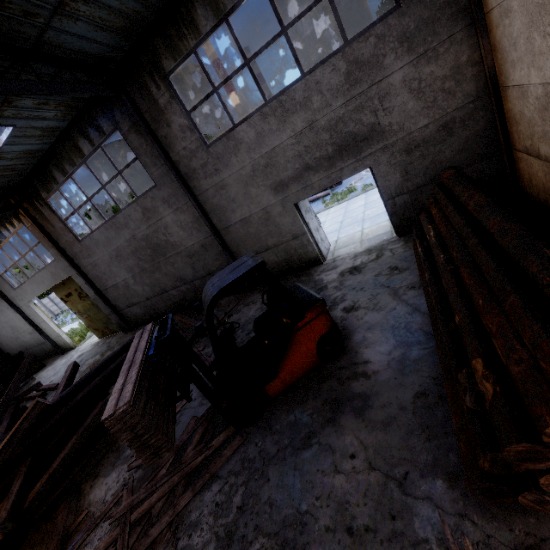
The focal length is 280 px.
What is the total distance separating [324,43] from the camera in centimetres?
7700

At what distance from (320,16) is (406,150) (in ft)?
314

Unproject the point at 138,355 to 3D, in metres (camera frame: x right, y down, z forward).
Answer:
(-2.27, 1.34, 4.58)

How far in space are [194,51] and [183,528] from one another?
32.5 ft

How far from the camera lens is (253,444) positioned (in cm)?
449

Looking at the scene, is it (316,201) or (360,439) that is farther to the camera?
(316,201)

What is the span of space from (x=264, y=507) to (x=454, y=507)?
87.8 inches

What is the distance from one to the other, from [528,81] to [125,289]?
14556 mm

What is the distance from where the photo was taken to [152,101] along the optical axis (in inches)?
314

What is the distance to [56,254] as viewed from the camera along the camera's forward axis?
43.0 feet

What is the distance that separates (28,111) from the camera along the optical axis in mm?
7766

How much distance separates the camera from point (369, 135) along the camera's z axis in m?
6.83

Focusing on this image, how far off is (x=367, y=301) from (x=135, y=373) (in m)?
4.73

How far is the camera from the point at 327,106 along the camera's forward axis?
22.2 feet

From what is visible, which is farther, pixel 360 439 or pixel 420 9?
pixel 420 9

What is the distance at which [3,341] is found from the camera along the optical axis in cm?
2053

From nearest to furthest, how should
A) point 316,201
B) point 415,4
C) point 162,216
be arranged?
1. point 415,4
2. point 162,216
3. point 316,201

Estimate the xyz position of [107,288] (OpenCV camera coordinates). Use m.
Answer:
(-8.07, 0.64, 13.28)

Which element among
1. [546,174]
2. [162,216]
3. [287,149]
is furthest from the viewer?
[162,216]

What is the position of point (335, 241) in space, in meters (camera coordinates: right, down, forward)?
(2.33, -1.31, 10.59)

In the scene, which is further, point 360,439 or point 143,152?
point 143,152

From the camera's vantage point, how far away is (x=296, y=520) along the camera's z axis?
3.28 metres

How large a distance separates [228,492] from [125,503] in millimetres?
2070
